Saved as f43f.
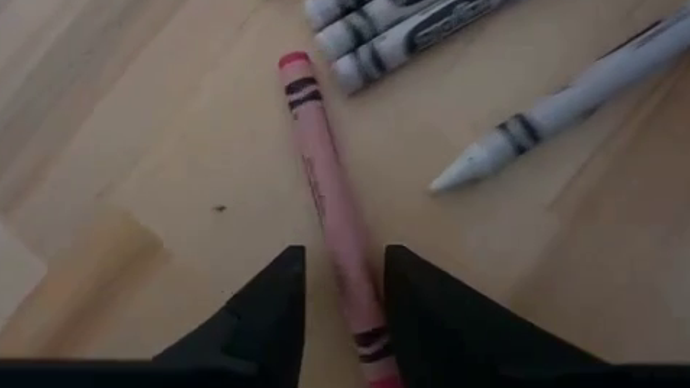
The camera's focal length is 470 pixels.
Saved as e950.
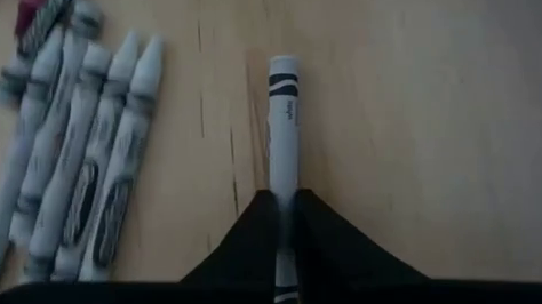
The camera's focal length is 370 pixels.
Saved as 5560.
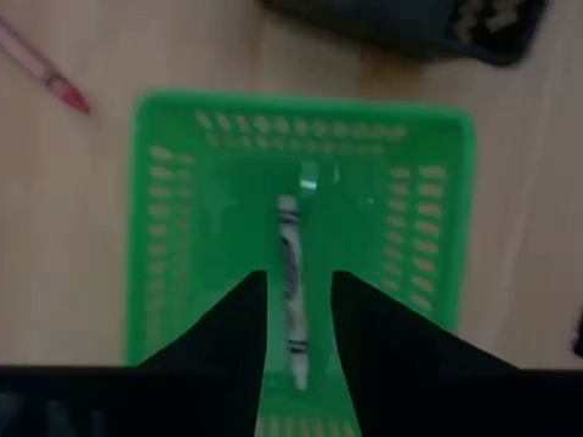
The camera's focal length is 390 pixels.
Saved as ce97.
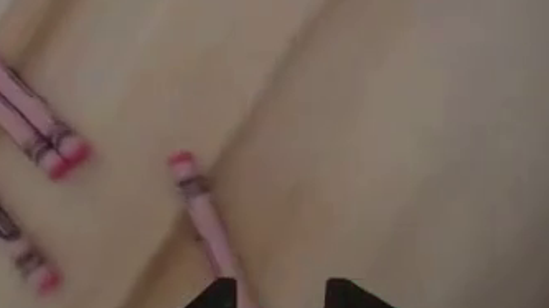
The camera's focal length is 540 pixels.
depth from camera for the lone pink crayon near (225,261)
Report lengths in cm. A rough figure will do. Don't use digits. Eighteen centimetres
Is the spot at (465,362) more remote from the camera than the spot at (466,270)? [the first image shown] No
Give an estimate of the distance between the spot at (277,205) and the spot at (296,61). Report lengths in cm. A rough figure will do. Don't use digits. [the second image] Four centimetres
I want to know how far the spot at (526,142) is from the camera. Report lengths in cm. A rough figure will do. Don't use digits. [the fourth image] Nineteen centimetres
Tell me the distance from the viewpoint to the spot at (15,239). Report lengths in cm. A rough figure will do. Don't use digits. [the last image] Eighteen centimetres
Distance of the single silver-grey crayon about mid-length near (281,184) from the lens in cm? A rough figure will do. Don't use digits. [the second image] Eleven centimetres
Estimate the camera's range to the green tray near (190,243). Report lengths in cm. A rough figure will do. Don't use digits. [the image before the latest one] Eighteen centimetres
